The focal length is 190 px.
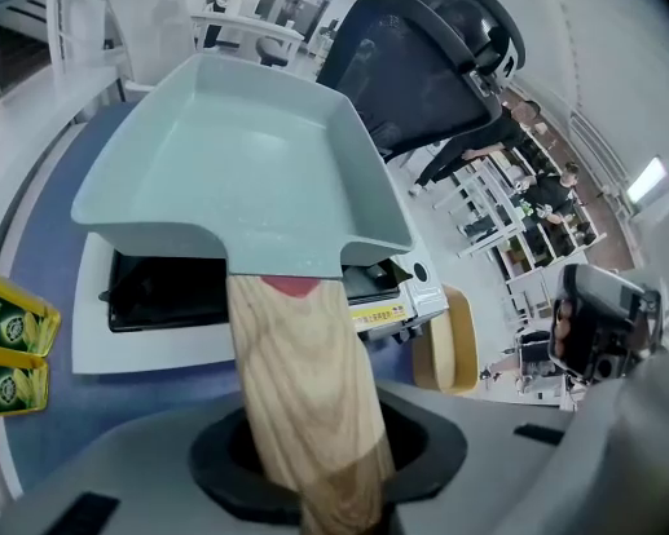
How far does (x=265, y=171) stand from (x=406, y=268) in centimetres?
16.2

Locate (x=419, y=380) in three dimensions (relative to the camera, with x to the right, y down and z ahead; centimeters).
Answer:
(12.1, 15.5, 23.6)

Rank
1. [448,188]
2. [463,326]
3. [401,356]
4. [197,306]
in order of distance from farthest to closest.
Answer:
1. [448,188]
2. [463,326]
3. [401,356]
4. [197,306]

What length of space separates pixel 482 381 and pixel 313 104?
2.22 m

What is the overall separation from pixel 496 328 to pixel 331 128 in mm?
2825

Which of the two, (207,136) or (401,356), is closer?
(207,136)

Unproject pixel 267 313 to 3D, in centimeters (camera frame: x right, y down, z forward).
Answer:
(-2.2, 1.5, 6.1)

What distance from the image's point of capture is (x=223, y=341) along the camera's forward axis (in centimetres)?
9.4

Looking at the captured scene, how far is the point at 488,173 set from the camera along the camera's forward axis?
176.4 centimetres

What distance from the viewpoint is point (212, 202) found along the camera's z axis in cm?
11.6

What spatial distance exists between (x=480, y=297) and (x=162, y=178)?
271.9cm

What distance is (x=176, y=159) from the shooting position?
114 millimetres

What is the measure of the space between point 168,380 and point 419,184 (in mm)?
2632

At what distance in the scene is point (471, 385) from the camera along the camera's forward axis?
9.54 inches

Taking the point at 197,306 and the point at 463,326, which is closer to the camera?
the point at 197,306

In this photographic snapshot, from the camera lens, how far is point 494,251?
3.01m

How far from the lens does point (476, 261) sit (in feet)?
7.81

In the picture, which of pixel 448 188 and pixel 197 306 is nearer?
pixel 197 306

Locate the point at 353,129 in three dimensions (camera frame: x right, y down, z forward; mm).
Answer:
(20, -129, 163)

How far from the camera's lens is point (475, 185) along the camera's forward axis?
2.05 m

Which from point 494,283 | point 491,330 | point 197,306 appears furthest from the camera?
point 494,283

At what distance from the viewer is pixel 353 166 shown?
15.7cm

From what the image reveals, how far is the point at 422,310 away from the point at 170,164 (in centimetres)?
26.0
